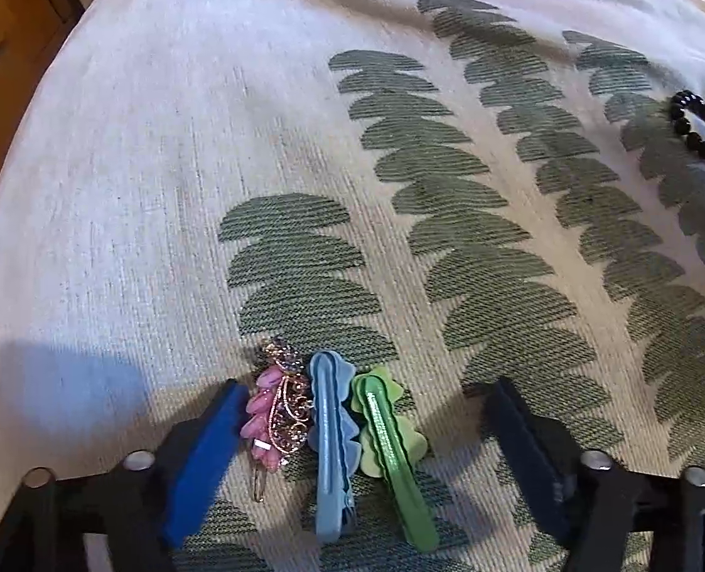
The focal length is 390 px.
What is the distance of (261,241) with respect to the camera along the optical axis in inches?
5.08

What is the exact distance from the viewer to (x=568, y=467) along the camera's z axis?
2.65 inches

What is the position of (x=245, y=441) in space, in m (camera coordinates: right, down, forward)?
(-0.033, 0.047, 0.108)

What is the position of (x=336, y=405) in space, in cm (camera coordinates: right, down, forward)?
(-0.5, 3.5, 10.9)

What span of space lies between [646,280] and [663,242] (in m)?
0.02

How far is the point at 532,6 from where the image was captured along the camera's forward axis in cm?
16.9

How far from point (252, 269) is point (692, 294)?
170mm

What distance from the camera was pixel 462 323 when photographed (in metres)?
0.12

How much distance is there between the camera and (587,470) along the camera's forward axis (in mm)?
65

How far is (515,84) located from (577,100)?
0.03 meters

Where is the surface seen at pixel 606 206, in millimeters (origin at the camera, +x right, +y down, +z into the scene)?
(104, -33, 132)

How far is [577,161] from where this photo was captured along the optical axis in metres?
0.14

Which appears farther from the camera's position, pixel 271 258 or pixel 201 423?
pixel 271 258

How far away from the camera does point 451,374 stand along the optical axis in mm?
115

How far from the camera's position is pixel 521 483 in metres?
0.08

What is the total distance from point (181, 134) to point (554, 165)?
15.7 cm

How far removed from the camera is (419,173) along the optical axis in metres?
0.14

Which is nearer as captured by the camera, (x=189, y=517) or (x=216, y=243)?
(x=189, y=517)

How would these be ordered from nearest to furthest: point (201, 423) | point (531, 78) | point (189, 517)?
1. point (189, 517)
2. point (201, 423)
3. point (531, 78)

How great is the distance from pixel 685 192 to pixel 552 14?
12.7cm

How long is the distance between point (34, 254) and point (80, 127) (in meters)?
0.07

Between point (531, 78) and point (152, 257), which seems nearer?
point (152, 257)

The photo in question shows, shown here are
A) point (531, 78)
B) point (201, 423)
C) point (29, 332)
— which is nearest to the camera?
point (201, 423)
